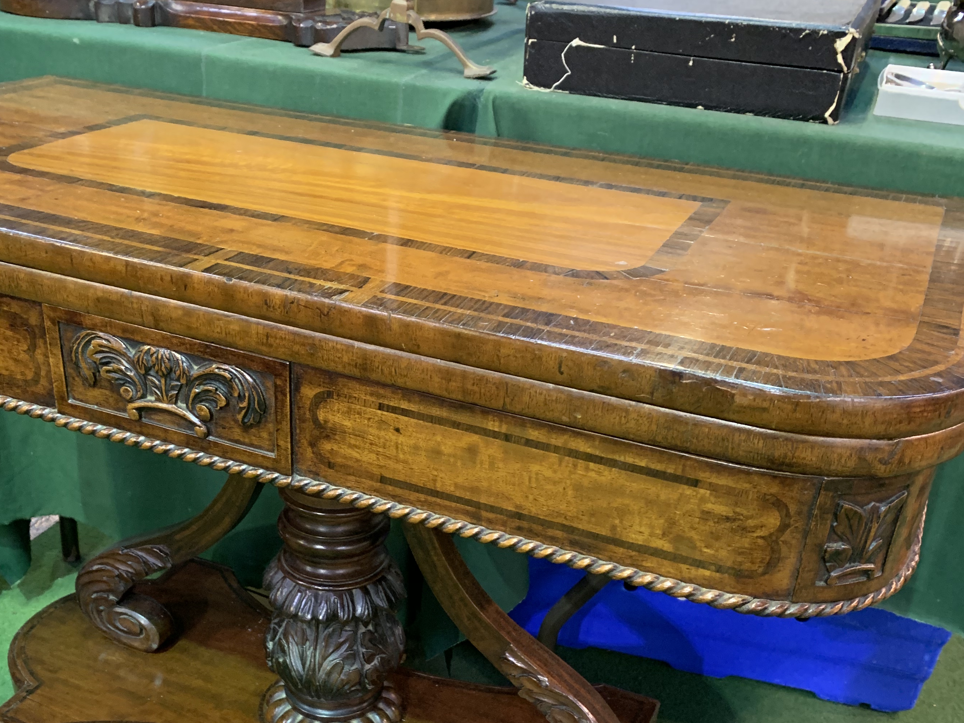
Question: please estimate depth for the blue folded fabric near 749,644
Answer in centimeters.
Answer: 191.3 cm

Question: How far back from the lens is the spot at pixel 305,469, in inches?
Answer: 47.2 in

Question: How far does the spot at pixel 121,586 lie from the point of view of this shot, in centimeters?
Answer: 160.5 cm

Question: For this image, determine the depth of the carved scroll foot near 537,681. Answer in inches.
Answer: 55.2 in

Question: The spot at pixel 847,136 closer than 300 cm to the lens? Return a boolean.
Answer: True

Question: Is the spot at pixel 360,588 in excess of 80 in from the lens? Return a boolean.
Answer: False

